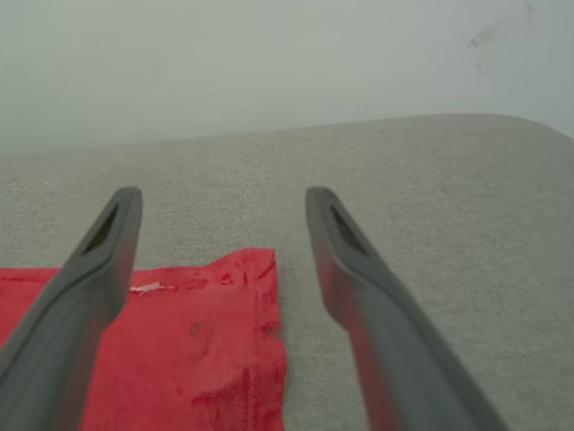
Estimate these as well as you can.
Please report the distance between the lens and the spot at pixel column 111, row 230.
8.6 cm
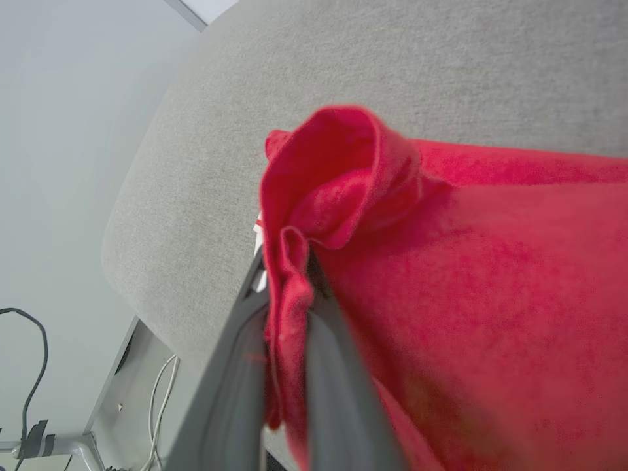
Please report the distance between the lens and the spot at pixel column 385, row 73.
21.8 cm
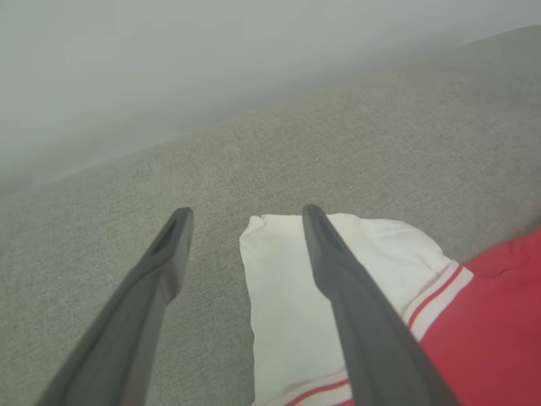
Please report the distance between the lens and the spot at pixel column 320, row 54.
44.6 cm
